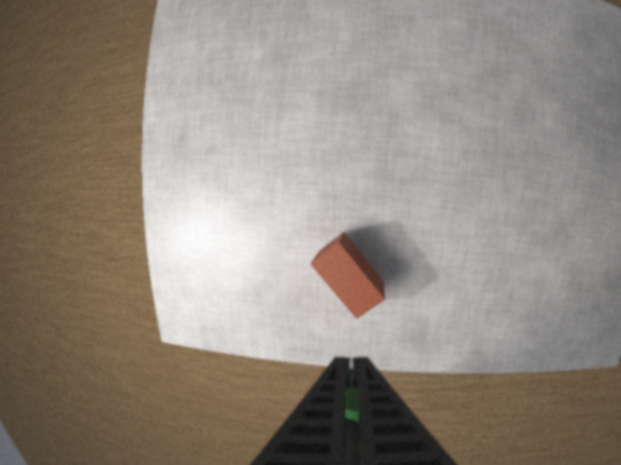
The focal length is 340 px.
Q1. Should the hand be moved left or right to match up with pixel 322,102?
A1. left

Q2. Do we move right or left to line up with pixel 206,182?
A2. left

Q3. I want to know the distance between the gripper fingertips and the block. Report lengths in cm. Number only.
A3. 22.0

Q4. What's the left-right separation from the fingertips to pixel 474,153? Report lengths in cm.
A4. 14.8 right

Q5. Estimate how far from the lens pixel 474,153 is. Report lengths in cm. Number only.
A5. 37.0

